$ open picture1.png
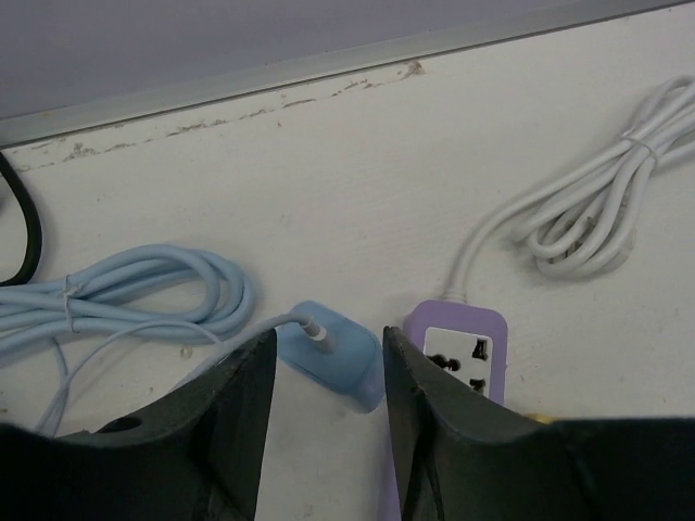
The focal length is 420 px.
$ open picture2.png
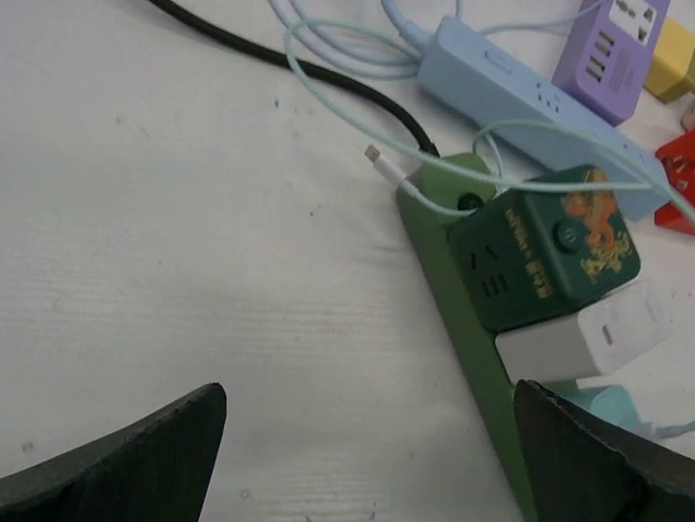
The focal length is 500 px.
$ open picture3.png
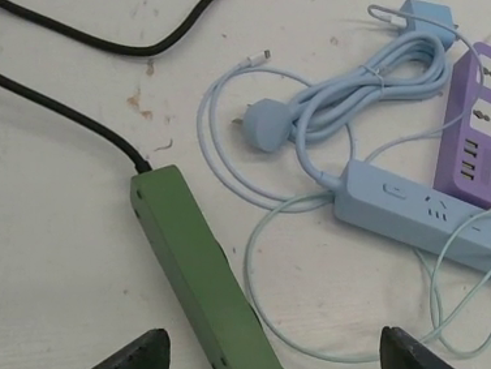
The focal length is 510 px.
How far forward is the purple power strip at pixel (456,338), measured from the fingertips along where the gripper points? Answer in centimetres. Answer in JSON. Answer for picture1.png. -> {"result_cm": 3.0}
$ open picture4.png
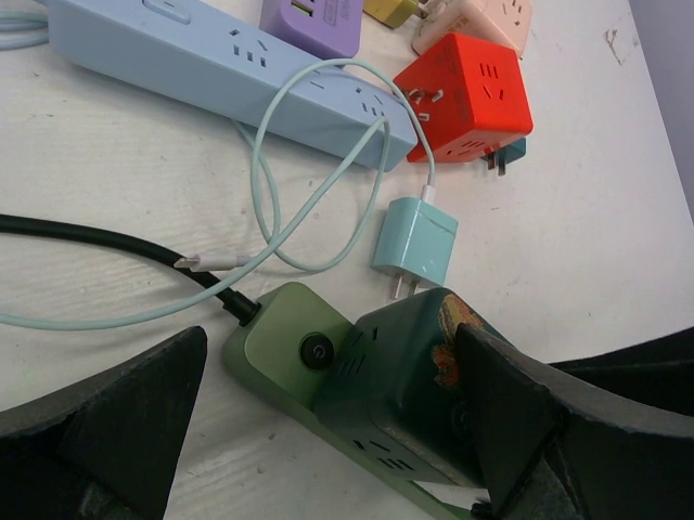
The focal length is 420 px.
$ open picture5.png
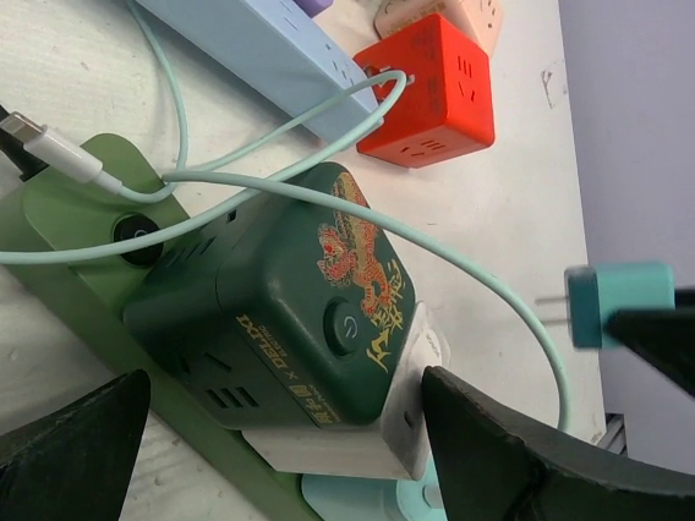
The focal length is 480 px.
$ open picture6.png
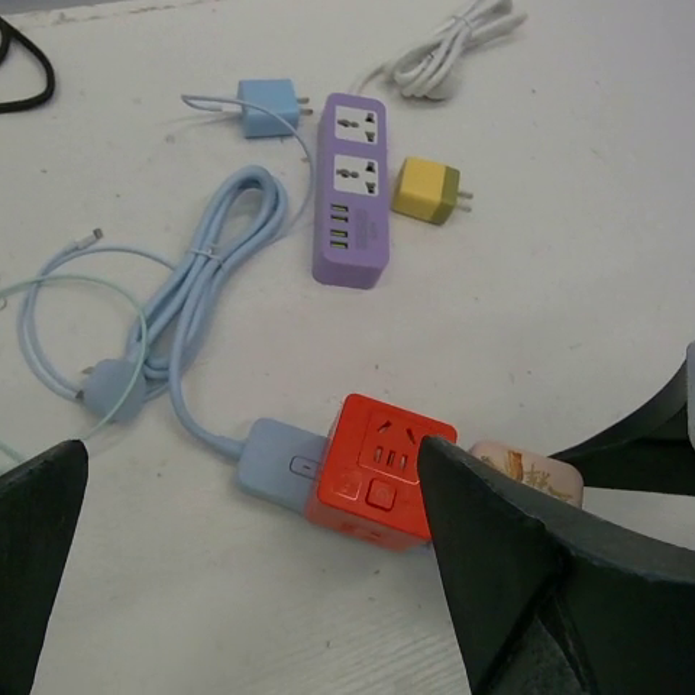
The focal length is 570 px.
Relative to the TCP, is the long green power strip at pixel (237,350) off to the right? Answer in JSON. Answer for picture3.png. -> {"result": false}
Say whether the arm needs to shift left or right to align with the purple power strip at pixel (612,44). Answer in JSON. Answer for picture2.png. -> {"result": "right"}
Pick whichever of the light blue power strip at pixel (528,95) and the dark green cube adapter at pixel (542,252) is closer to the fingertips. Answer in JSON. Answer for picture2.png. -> {"result": "dark green cube adapter"}
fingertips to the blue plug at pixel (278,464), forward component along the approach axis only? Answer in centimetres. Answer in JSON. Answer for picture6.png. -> {"result_cm": 9.3}
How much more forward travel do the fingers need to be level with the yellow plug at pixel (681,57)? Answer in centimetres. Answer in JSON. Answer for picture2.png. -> {"result_cm": 27.4}
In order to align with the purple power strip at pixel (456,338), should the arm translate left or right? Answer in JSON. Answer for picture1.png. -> {"result": "right"}
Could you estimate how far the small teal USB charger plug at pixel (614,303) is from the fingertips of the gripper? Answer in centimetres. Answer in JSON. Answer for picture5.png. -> {"result_cm": 18.1}
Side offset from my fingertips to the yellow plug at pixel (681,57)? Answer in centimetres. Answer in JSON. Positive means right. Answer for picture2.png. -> {"right_cm": 20.7}
